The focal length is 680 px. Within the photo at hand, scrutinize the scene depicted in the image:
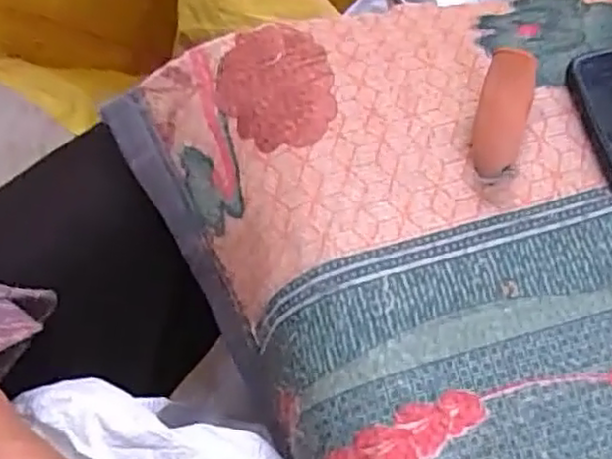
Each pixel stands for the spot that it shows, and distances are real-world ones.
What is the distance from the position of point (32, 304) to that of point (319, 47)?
0.632ft

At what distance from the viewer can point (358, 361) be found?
0.945 feet

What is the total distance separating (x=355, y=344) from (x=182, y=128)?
159 millimetres

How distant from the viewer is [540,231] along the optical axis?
0.301m

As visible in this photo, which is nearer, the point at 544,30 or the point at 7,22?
the point at 544,30

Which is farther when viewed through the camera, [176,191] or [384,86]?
[176,191]

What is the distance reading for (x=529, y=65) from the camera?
30.9 cm

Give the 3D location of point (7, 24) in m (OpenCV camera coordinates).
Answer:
(-0.263, -0.186, 0.659)

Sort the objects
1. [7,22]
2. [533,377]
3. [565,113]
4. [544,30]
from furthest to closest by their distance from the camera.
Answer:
1. [7,22]
2. [544,30]
3. [565,113]
4. [533,377]

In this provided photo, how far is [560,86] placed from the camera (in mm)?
324

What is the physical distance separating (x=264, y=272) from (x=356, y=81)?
107mm

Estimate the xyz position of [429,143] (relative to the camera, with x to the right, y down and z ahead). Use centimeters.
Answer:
(6.0, -4.2, 32.3)

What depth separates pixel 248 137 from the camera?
35.0 cm

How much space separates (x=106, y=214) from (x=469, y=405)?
1.264ft

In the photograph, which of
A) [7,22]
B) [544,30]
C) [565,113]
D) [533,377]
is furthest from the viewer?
[7,22]

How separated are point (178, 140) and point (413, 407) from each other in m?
0.192

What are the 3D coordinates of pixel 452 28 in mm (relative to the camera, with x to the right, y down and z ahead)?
(82, -113, 371)

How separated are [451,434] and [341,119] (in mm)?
156

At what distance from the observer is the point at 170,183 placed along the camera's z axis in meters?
0.384

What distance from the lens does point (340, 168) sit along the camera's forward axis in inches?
12.70

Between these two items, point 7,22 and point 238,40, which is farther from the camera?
point 7,22

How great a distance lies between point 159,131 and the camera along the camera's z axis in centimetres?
38.6

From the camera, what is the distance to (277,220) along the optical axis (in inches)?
12.82
